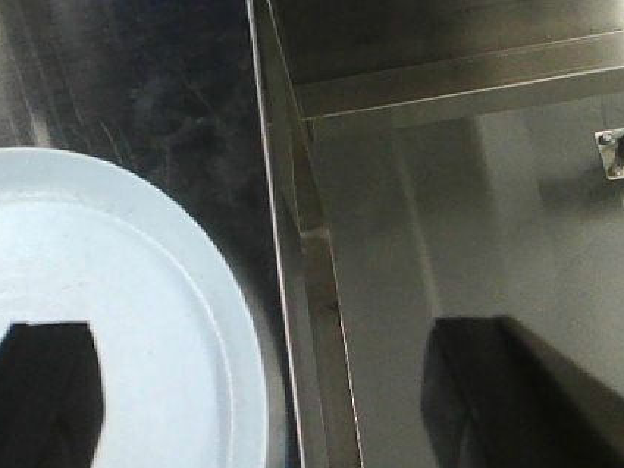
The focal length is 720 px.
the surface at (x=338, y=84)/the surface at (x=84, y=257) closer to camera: The surface at (x=84, y=257)
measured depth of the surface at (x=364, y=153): 112.4 centimetres
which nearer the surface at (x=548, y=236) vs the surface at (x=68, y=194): The surface at (x=68, y=194)
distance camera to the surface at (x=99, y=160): 24.2 centimetres
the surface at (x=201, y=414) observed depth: 23.5 centimetres
